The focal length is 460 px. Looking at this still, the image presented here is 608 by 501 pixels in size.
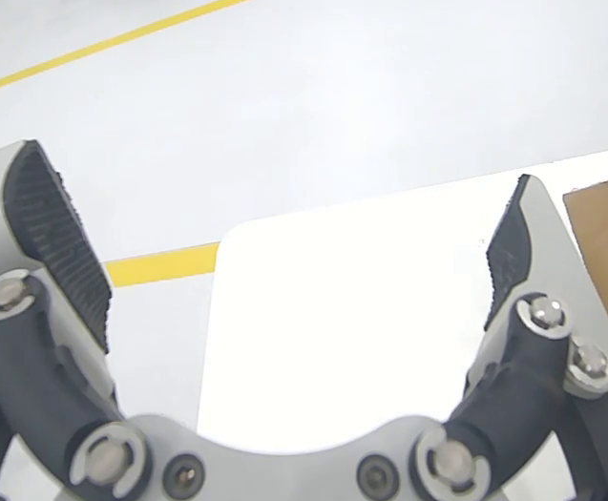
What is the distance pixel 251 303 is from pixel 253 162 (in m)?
1.025

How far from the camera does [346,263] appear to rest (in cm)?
61.9

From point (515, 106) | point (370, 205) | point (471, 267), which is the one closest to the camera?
point (471, 267)

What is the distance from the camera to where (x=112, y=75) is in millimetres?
2146

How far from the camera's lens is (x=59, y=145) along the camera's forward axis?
2010 millimetres

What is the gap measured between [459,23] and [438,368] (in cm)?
147.6

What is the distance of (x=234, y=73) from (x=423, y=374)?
1638 millimetres

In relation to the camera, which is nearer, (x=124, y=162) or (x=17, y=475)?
(x=17, y=475)

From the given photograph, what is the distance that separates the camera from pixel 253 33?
6.322 feet

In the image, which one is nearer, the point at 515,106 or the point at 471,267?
the point at 471,267

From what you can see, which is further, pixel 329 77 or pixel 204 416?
pixel 329 77

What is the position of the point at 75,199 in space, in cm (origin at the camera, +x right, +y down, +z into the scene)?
(-92.5, -19.6, 179.6)

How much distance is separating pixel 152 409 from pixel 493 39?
158.6 centimetres

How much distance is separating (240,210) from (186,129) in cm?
51.8

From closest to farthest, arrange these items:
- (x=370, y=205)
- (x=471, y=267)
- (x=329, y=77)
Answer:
(x=471, y=267)
(x=370, y=205)
(x=329, y=77)

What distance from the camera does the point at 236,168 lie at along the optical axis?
1601 millimetres

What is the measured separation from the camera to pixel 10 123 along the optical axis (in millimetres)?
2243

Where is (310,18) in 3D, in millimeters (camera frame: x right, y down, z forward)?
(34, -1006, 1851)

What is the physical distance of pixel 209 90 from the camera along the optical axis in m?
1.846

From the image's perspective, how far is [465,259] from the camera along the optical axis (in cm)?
57.0

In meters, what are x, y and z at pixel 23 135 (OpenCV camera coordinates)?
(-1.418, -0.562, 2.150)

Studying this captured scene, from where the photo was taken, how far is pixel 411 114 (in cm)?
146.0

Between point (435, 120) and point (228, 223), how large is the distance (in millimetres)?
748
